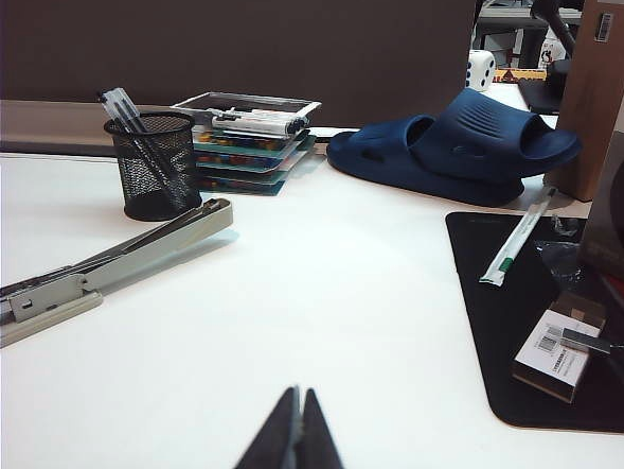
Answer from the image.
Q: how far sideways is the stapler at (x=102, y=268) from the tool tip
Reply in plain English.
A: The side-to-side move that centers the gripper on the stapler at (x=102, y=268) is 193 mm to the left.
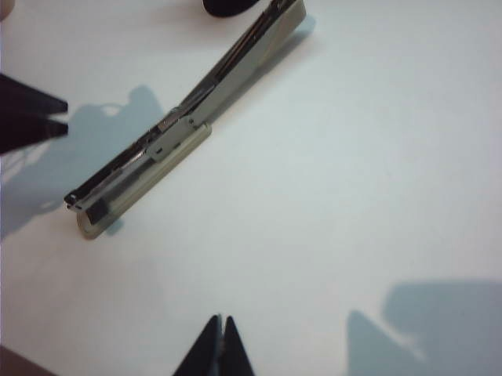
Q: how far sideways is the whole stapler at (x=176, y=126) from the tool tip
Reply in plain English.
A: The side-to-side move that centers the gripper on the whole stapler at (x=176, y=126) is 68 mm to the left.
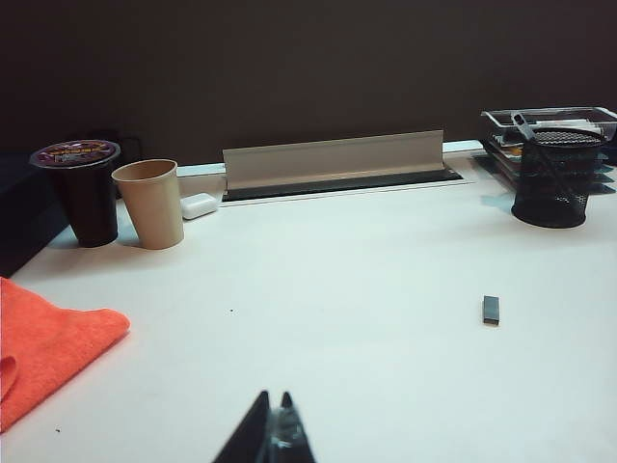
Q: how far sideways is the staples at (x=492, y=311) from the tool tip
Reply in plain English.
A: The side-to-side move that centers the gripper on the staples at (x=492, y=311) is 160 mm to the right.
